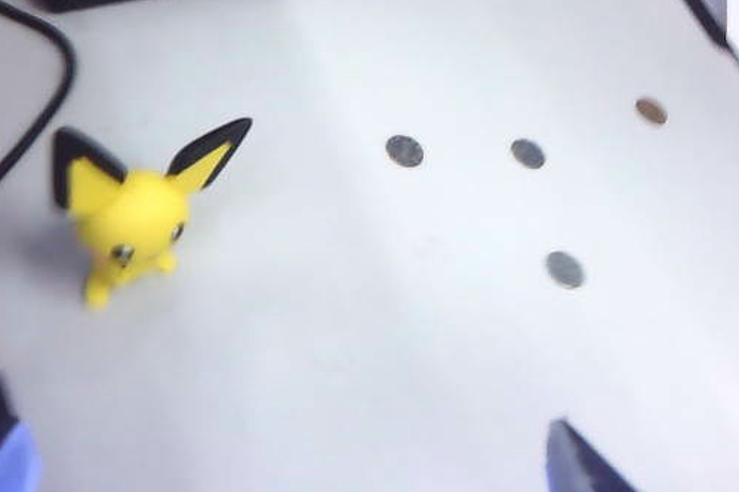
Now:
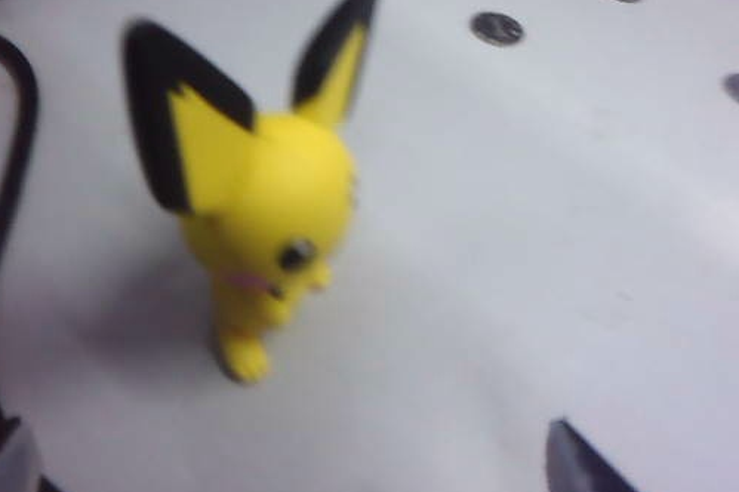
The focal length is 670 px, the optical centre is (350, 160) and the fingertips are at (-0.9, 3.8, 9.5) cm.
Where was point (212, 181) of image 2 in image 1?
[86, 205]
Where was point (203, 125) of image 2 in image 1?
[89, 178]
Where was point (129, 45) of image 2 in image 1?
[56, 135]
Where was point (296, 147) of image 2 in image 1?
[144, 199]
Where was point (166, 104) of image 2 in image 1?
[70, 165]
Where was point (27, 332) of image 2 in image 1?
out of view
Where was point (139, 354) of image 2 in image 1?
[43, 270]
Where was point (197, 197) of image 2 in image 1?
[73, 210]
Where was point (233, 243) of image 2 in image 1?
[88, 237]
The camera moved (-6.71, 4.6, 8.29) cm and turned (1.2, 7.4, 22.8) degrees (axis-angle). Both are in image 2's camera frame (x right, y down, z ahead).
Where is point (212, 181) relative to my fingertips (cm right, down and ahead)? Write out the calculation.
In image 1: (86, 205)
Lens distortion: small
Corrected for the turn = (86, 205) rotated by (-1.2, -7.4, -22.8) degrees = (26, 345)
Disparity in x = 26 − 212 = -186 px
Pixels from centre = 26 − 350 = -324 px
Depth = (focal length × move right − pixels from centre × move ahead) ÷ disparity = (670 × (-6.71) − (-324) × 8.29) ÷ (-186) = (-4495.7 − (-2685.96)) ÷ (-186) = -1809.74 ÷ (-186) = 9.7 cm
Right of the camera = (x − centre x) × depth ÷ focal length = (212 − 350) × 9.7 ÷ 670 = -2.0 cm
Down from the camera = (y − centre y) × depth ÷ focal length = (181 − 160) × 9.7 ÷ 670 = 0.3 cm
Offset = (right, down, depth) − fingertips = (-2.0, 0.3, 9.7) − (-0.9, 3.8, 9.5) = (-1.1, -3.5, 0.2) cm
Between the fingers? no
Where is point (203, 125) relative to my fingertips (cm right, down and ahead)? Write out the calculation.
In image 1: (89, 178)
Lens distortion: small
Corrected for the turn = (89, 178) rotated by (-1.2, -7.4, -22.8) degrees = (18, 317)
Disparity in y = 317 − 125 = 192 px
Pixels from centre = 317 − 160 = 157 px
Depth = (focal length × move down − pixels from centre × move ahead) ÷ disparity = (670 × 4.6 − 157 × 8.29) ÷ 192 = (3082 − 1301.53) ÷ 192 = 1780.47 ÷ 192 = 9.3 cm
Right of the camera = (x − centre x) × depth ÷ focal length = (203 − 350) × 9.3 ÷ 670 = -2.0 cm
Down from the camera = (y − centre y) × depth ÷ focal length = (125 − 160) × 9.3 ÷ 670 = -0.5 cm
Offset = (right, down, depth) − fingertips = (-2.0, -0.5, 9.3) − (-0.9, 3.8, 9.5) = (-1.1, -4.3, -0.2) cm
Between the fingers? no
